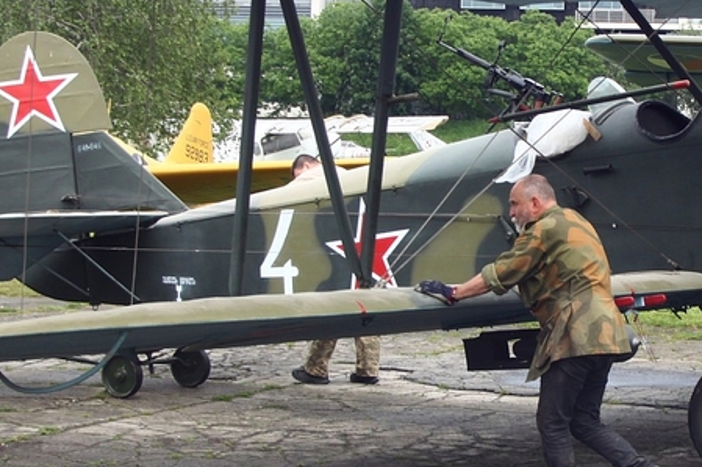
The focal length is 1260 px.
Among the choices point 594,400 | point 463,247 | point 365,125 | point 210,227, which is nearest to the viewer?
point 594,400

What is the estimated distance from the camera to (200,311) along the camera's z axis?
5.46m

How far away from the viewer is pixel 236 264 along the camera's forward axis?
24.8 feet

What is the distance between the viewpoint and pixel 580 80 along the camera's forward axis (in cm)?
3354

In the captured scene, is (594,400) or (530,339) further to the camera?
(530,339)

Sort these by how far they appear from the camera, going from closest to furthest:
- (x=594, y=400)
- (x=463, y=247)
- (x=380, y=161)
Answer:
(x=594, y=400), (x=380, y=161), (x=463, y=247)

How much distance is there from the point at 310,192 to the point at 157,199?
5.83ft

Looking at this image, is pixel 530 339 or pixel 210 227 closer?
pixel 530 339

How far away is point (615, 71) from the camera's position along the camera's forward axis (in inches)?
426

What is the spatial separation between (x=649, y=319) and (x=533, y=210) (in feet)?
25.9

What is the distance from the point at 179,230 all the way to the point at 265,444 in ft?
7.74

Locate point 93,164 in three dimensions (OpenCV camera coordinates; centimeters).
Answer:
(-198, -53, 1003)

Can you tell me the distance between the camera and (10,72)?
397 inches

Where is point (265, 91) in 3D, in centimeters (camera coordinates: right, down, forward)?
(-315, -526, 4718)

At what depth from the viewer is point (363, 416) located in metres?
8.79

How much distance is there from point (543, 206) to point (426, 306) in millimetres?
734

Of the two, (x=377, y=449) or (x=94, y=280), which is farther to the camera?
(x=94, y=280)

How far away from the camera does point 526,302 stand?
5.87 m

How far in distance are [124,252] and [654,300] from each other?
185 inches

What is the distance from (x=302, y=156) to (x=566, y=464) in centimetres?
502

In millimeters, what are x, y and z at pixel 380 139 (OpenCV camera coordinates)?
(157, -495, 6676)

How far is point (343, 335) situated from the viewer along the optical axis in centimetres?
631

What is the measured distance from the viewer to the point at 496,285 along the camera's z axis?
18.9 ft
